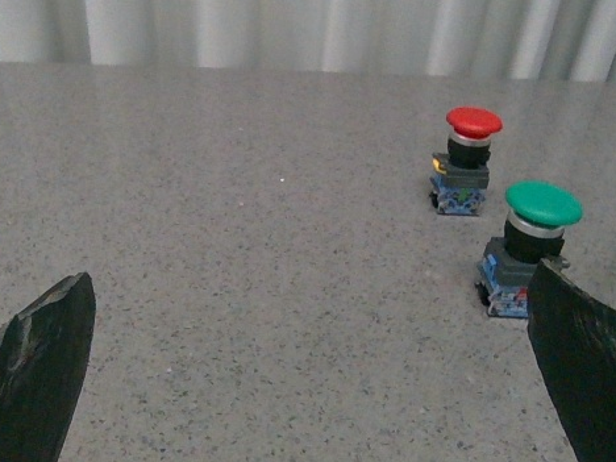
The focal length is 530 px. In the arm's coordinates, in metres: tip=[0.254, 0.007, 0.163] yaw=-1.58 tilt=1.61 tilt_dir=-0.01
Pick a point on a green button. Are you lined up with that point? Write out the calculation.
Green button: at (541, 203)
Going straight down, the gripper lands: below the image
Offset right in the image ≈ 0.144 m
Offset up in the image ≈ 0.153 m
Image right, in the arm's axes = (cos(yaw), sin(yaw)) = (cos(-1.58), sin(-1.58)) = (-0.009, -1.000)
Image up, in the arm's axes = (-sin(yaw), cos(yaw)) = (1.000, -0.009)
Move = offset right · image right + offset up · image up = 0.144 · (-0.009, -1.000) + 0.153 · (1.000, -0.009) = (0.152, -0.145) m
Target = tip + move = (0.254, 0.007) + (0.152, -0.145) = (0.406, -0.138) m
Length of the move = √(0.152² + (-0.145)²) = 0.210 m
Lined up (within 0.02 m)? 0.210 ≥ 0.02, so no
